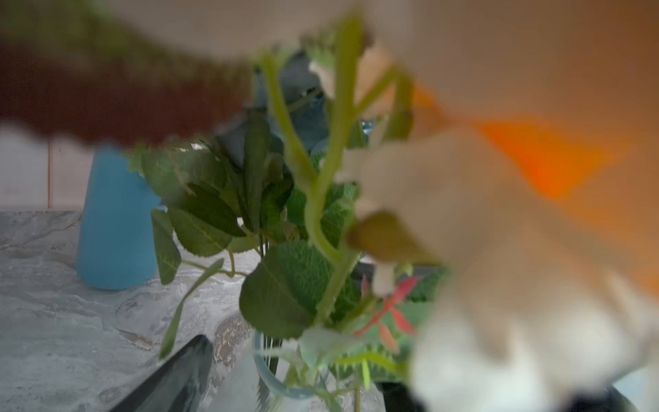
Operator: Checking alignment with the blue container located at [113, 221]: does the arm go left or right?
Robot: For the blue container located at [113, 221], it's left.
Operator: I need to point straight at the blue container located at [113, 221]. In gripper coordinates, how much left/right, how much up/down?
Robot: It's 26.6cm left and 5.5cm down in the gripper's frame.
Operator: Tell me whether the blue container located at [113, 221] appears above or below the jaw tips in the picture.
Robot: The blue container located at [113, 221] appears above the jaw tips in the picture.
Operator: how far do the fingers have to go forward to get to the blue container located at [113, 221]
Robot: That'd be 20.2cm.
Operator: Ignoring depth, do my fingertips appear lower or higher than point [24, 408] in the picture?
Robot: The fingertips are higher in the picture.
